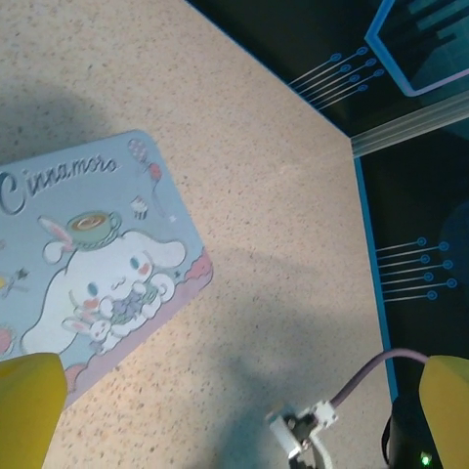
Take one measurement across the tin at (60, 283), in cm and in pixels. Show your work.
Real size ≈ 13.2 cm
Edge pixels: (27, 159), (88, 388)
Size in the image = √((88 - 27)² + (388 - 159)²) = 237 px
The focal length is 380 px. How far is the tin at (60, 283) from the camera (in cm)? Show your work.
Depth = focal length · real size / size in the image = 380 · 13.2 / 237 = 21.2 cm
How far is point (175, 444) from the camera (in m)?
0.329
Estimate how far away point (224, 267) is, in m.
0.432
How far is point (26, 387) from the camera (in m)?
0.079
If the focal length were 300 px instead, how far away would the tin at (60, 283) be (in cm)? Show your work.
Depth = focal length · real size / size in the image = 300 · 13.2 / 237 = 16.7 cm
